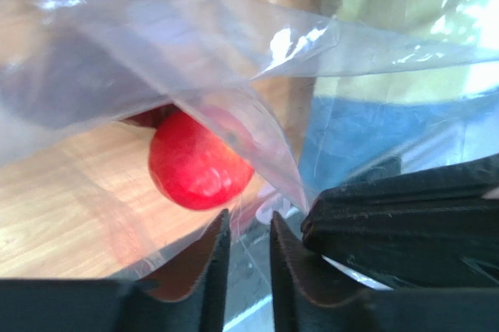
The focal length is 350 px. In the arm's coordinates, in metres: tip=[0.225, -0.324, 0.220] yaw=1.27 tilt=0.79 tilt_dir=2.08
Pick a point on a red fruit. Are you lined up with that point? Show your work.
Red fruit: pixel (196, 166)
Where the gripper would land if lowered straight down: (119, 129)
Gap right in the image ≈ 0.028 m
Gap up in the image ≈ -0.012 m
Image right, in the arm's axes = (cos(yaw), sin(yaw)) = (cos(1.27), sin(1.27)) = (0.296, 0.955)
Image up, in the arm's axes = (-sin(yaw), cos(yaw)) = (-0.955, 0.296)
Move = gap right × image right + gap up × image up = 0.028 × (0.296, 0.955) + (-0.012) × (-0.955, 0.296) = (0.020, 0.023) m
Goal = tip + move = (0.225, -0.324) + (0.020, 0.023) = (0.245, -0.301) m
Distance to move = √(0.020² + 0.023²) = 0.030 m
Lined up (within 0.02 m)? 0.030 ≥ 0.02, so no
